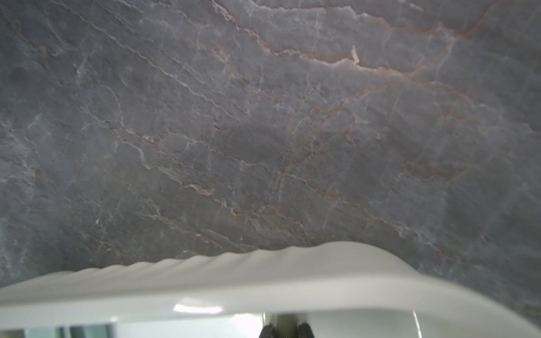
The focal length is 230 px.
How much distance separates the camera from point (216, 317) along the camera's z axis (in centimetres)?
11.6

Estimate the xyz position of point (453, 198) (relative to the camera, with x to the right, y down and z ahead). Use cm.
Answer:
(8.0, 1.2, 9.7)

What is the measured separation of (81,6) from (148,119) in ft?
0.239

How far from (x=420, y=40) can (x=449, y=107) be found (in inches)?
1.20

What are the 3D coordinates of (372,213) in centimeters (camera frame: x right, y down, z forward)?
(4.7, 1.9, 10.4)

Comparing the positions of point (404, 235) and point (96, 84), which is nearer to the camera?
point (404, 235)

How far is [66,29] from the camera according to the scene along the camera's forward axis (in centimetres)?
14.2

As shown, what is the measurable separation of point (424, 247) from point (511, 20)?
96 millimetres

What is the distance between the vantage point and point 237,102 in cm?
11.9

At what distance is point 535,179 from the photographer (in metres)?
0.090

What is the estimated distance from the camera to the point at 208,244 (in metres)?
0.122

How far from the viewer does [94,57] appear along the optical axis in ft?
0.451

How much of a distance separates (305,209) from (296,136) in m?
0.033

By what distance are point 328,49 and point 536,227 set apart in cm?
11.4

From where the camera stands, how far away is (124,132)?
13.3 cm

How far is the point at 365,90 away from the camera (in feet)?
0.345

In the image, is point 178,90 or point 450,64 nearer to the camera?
point 450,64

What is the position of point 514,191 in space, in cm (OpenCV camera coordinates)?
(10.3, 0.9, 9.1)

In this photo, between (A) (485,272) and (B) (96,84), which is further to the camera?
(B) (96,84)

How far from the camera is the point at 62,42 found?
0.466ft
